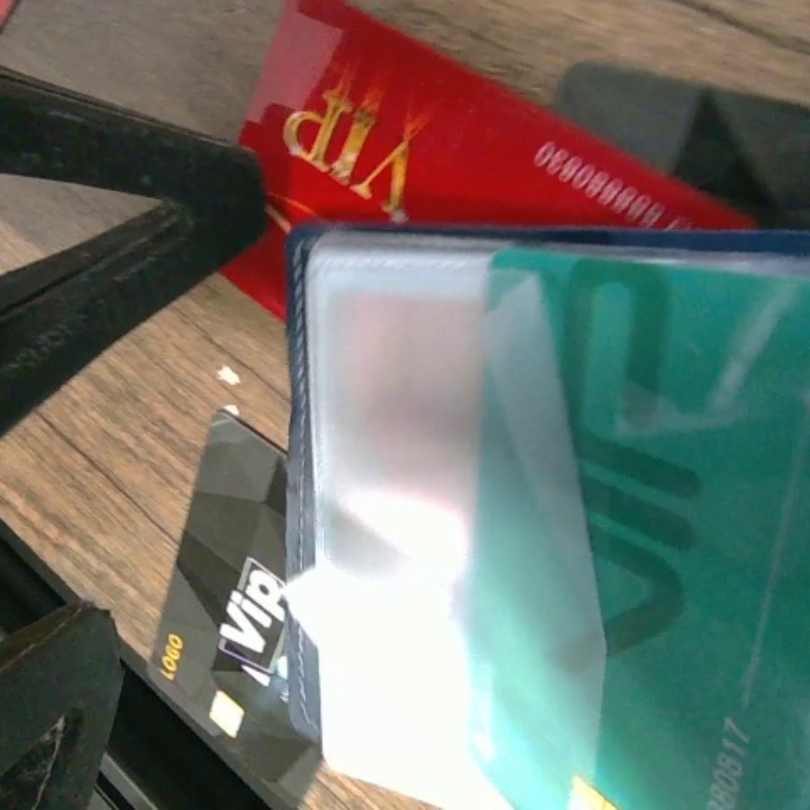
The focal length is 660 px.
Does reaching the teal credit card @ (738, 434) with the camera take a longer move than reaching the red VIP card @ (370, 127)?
no
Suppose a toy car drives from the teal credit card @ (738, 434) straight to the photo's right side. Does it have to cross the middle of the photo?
no
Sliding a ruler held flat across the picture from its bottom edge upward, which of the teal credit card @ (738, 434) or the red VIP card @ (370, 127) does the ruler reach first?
the teal credit card
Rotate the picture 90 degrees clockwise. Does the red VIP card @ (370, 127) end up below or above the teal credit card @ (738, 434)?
above
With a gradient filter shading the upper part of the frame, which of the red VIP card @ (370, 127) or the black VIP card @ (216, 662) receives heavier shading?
the red VIP card
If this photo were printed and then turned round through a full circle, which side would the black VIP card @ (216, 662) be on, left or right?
left
